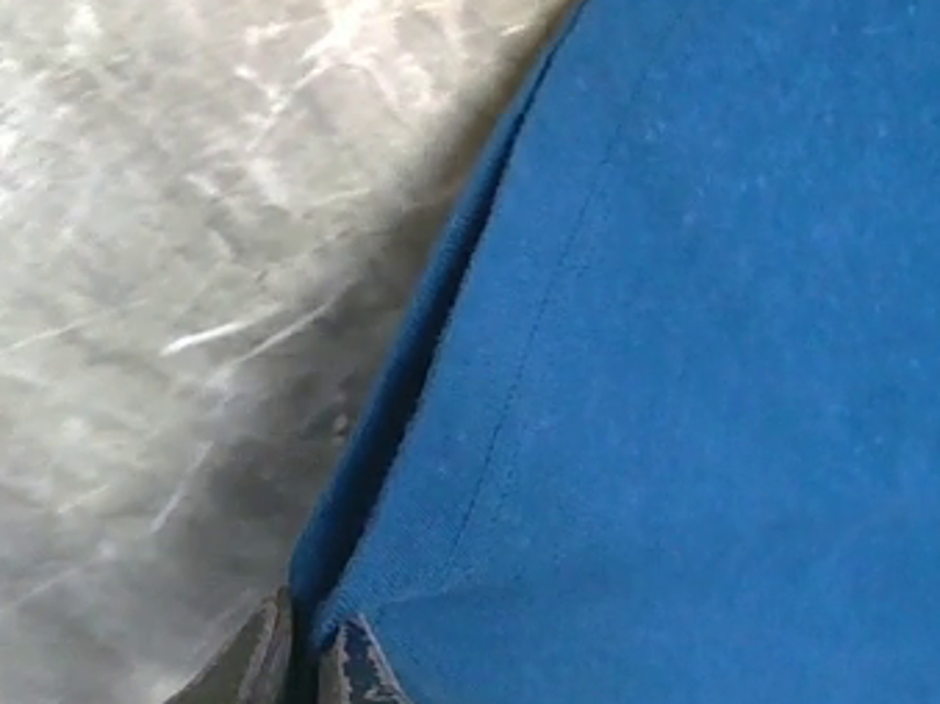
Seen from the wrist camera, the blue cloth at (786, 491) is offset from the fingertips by 12 cm right.
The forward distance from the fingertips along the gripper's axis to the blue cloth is 10 cm.
